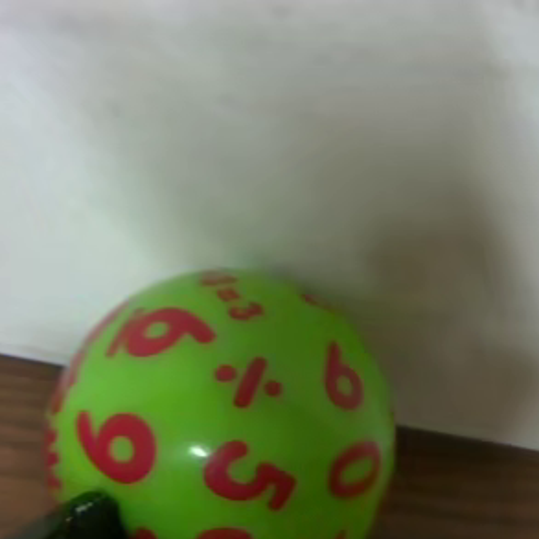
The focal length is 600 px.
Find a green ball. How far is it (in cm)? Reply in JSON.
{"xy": [223, 414], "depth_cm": 9.2}
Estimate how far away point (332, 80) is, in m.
0.102
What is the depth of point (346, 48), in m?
0.098
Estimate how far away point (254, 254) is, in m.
0.138
